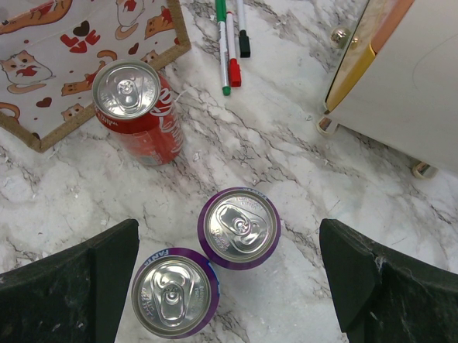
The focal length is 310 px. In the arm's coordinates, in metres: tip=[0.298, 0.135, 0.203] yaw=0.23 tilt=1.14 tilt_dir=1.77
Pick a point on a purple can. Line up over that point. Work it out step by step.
Purple can: pixel (239, 226)
Where the gripper would land: (225, 238)
Gap right in the picture: about 0.009 m
Gap up in the picture: about 0.009 m
Picture right, in the arm's axes = (cos(yaw), sin(yaw)) = (cos(0.23), sin(0.23)) = (0.974, 0.228)
Picture up, in the arm's axes = (-sin(yaw), cos(yaw)) = (-0.228, 0.974)
Move = gap right * picture right + gap up * picture up = 0.009 * (0.974, 0.228) + 0.009 * (-0.228, 0.974) = (0.007, 0.011) m
Target = tip + move = (0.298, 0.135) + (0.007, 0.011) = (0.305, 0.146) m
Distance to move = sqrt(0.007^2 + 0.011^2) = 0.013 m
Lined up to begin with (within 0.02 m)? 0.013 < 0.02, so yes
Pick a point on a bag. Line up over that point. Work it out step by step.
Bag: pixel (53, 46)
Where the gripper would land: (225, 238)
Gap right in the picture: about -0.144 m
Gap up in the picture: about 0.158 m
Picture right, in the arm's axes = (cos(yaw), sin(yaw)) = (cos(0.23), sin(0.23)) = (0.974, 0.228)
Picture up, in the arm's axes = (-sin(yaw), cos(yaw)) = (-0.228, 0.974)
Move = gap right * picture right + gap up * picture up = -0.144 * (0.974, 0.228) + 0.158 * (-0.228, 0.974) = (-0.176, 0.121) m
Target = tip + move = (0.298, 0.135) + (-0.176, 0.121) = (0.122, 0.256) m
Distance to move = sqrt((-0.176)^2 + 0.121^2) = 0.214 m
Lined up to begin with (within 0.02 m)? 0.214 >= 0.02, so no
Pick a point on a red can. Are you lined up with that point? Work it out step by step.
Red can: pixel (132, 96)
Where the gripper would land: (225, 238)
Gap right in the picture: about -0.075 m
Gap up in the picture: about 0.112 m
Picture right, in the arm's axes = (cos(yaw), sin(yaw)) = (cos(0.23), sin(0.23)) = (0.974, 0.228)
Picture up, in the arm's axes = (-sin(yaw), cos(yaw)) = (-0.228, 0.974)
Move = gap right * picture right + gap up * picture up = -0.075 * (0.974, 0.228) + 0.112 * (-0.228, 0.974) = (-0.099, 0.092) m
Target = tip + move = (0.298, 0.135) + (-0.099, 0.092) = (0.199, 0.227) m
Distance to move = sqrt((-0.099)^2 + 0.092^2) = 0.135 m
Lined up (within 0.02 m)? 0.135 >= 0.02, so no
